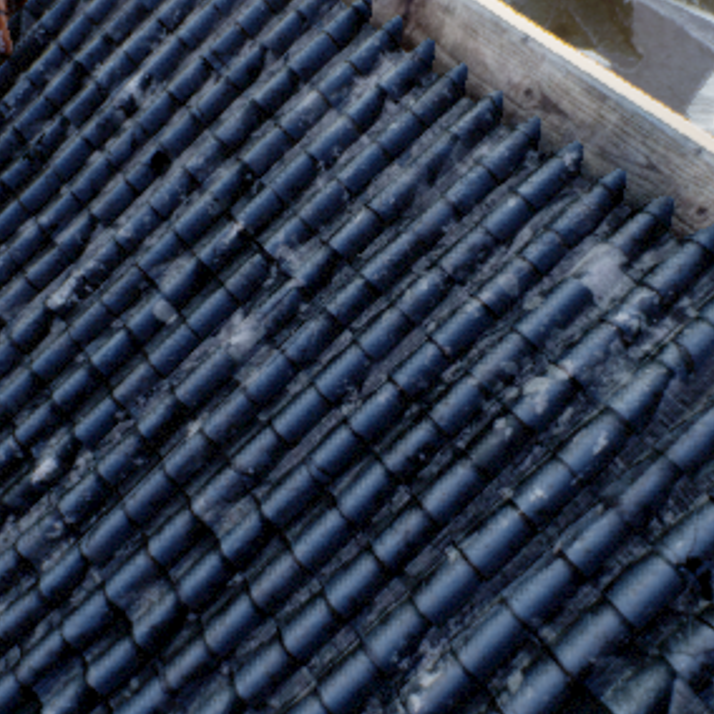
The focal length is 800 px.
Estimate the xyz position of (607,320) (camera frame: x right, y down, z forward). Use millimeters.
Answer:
(762, -117, 2428)

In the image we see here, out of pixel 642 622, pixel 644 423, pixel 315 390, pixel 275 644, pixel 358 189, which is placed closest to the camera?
pixel 642 622

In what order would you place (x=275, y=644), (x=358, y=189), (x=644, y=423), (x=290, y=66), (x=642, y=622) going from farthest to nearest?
(x=290, y=66) → (x=358, y=189) → (x=275, y=644) → (x=644, y=423) → (x=642, y=622)

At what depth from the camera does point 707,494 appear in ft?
7.26

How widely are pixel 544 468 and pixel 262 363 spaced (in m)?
1.05

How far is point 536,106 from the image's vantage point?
107 inches

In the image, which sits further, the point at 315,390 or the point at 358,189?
the point at 358,189

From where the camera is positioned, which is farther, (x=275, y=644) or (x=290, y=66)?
(x=290, y=66)

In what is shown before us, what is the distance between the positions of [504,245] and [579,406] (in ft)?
1.97

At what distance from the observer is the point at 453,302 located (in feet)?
8.74

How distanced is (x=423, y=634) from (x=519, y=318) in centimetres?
100

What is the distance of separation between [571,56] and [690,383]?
1182 mm

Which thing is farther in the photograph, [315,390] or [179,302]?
[179,302]

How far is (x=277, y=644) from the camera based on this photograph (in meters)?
2.52

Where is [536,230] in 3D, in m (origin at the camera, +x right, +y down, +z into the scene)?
(0.60, -0.43, 2.64)

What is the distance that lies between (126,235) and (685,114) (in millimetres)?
17336

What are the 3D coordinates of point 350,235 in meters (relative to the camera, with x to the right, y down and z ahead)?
(-0.02, -0.44, 2.83)

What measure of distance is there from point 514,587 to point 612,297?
0.92m

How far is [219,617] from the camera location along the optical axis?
2621 millimetres

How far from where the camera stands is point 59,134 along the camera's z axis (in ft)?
11.6

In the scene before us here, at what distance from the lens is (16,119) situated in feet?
12.2

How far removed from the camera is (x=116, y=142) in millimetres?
3363

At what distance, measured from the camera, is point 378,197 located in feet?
9.34
